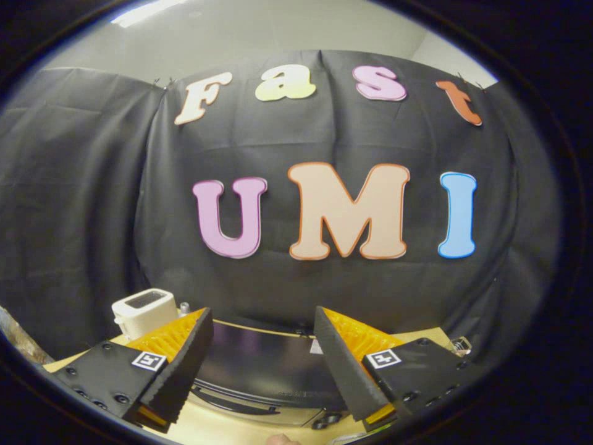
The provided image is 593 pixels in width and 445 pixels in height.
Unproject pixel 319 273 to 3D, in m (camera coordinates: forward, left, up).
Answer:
(0.601, -0.074, -0.177)

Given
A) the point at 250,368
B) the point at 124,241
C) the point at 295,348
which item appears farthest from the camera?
the point at 124,241

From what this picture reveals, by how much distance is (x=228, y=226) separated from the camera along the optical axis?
2.155 feet

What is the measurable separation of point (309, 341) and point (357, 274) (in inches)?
10.92

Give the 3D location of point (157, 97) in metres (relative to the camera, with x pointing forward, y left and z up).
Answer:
(0.652, 0.670, 0.763)

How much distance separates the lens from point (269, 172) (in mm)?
608

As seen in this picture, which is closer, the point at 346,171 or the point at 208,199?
the point at 346,171

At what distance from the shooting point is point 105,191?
20.16 inches

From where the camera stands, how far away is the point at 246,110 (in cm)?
61.1

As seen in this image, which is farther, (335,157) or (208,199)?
(208,199)

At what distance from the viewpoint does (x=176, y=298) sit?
0.692m

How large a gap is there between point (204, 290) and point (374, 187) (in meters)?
0.735

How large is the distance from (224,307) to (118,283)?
460mm

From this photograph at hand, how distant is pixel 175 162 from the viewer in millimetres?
683

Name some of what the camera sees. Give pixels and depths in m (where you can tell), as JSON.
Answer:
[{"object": "small cream-white toaster", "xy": [144, 310], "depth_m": 0.381}, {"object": "toaster oven", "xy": [263, 371], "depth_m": 0.368}, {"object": "light wooden table", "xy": [214, 426]}]

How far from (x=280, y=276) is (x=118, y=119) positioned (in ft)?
3.343

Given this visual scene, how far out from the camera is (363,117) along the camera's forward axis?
53.9cm

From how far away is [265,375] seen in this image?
35.2 centimetres
